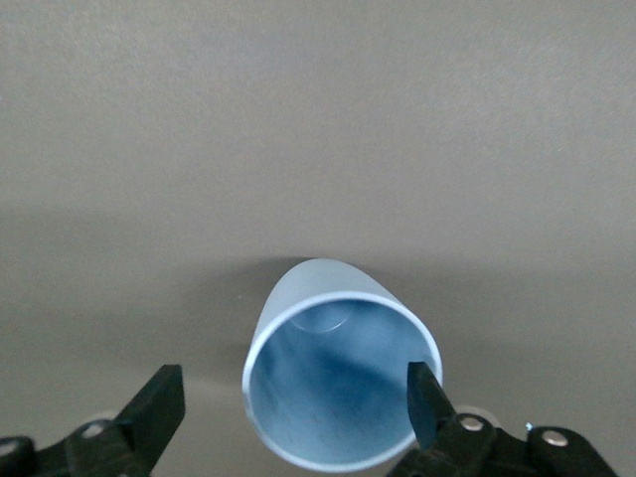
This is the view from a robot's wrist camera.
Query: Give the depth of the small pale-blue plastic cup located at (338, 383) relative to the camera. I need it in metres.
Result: ~0.205 m
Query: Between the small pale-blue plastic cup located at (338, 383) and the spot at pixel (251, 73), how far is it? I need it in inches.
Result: ~7.0 in
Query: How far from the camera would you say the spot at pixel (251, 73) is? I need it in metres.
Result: ~0.218 m
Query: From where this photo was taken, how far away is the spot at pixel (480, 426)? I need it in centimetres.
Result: ~10.3 cm
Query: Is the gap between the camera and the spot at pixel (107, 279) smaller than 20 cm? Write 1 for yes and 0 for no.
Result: 0
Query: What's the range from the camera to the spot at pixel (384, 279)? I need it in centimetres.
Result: ~25.3 cm
